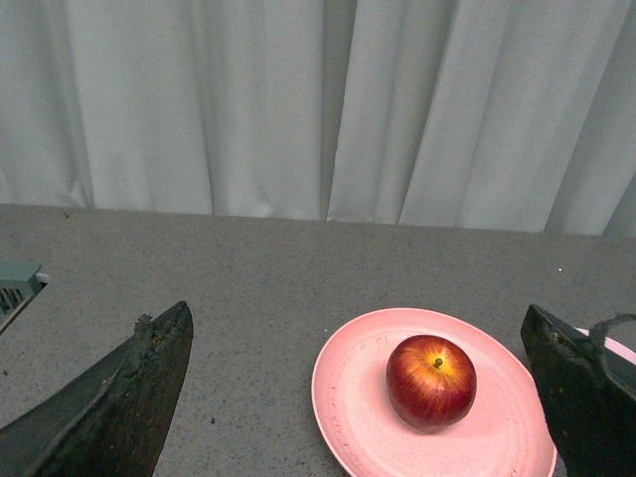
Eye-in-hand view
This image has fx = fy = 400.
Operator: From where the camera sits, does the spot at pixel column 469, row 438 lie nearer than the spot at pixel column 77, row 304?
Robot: yes
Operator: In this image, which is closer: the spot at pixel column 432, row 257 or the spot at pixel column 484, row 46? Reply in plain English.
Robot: It's the spot at pixel column 484, row 46.
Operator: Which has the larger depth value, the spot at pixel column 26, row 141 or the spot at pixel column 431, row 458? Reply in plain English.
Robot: That would be the spot at pixel column 26, row 141.
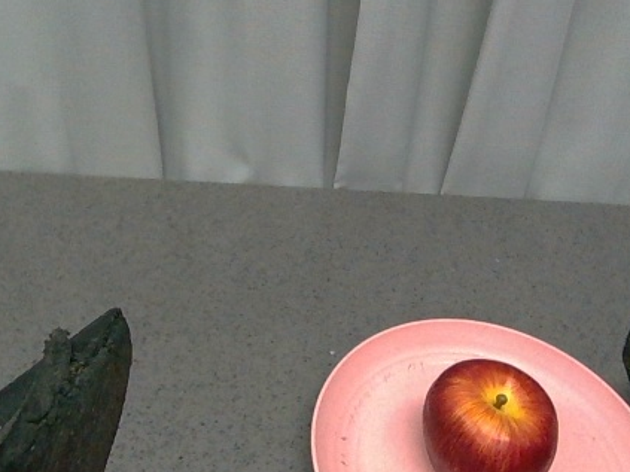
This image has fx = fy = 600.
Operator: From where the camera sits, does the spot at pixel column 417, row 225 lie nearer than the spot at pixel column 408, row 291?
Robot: no
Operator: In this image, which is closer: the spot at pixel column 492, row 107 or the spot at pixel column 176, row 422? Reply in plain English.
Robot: It's the spot at pixel column 176, row 422.
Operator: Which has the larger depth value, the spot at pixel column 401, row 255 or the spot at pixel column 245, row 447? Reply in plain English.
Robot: That would be the spot at pixel column 401, row 255.
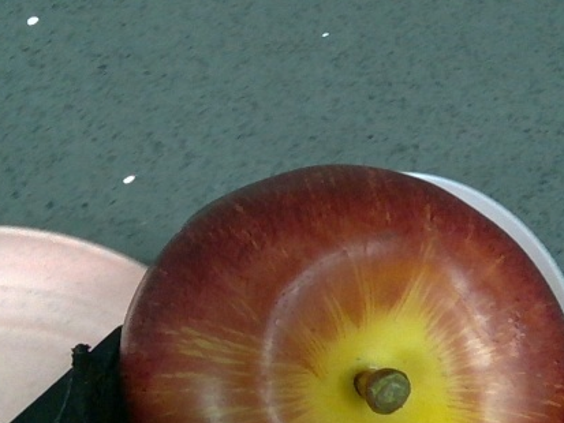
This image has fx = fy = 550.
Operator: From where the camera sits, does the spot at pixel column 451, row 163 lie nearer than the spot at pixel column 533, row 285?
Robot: no
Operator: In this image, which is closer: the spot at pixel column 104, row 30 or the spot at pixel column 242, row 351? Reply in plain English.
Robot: It's the spot at pixel column 242, row 351.
